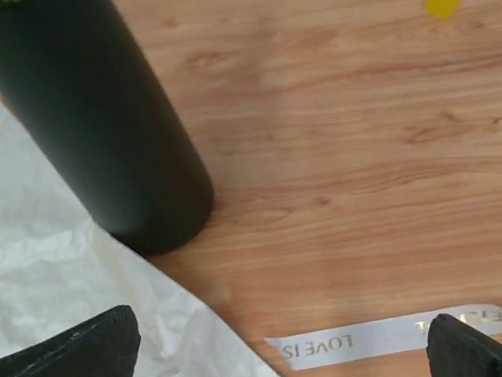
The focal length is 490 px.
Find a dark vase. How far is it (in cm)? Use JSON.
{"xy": [51, 46], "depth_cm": 23.6}
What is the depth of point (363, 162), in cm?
42.0
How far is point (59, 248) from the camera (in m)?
0.401
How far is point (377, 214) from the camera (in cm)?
39.5
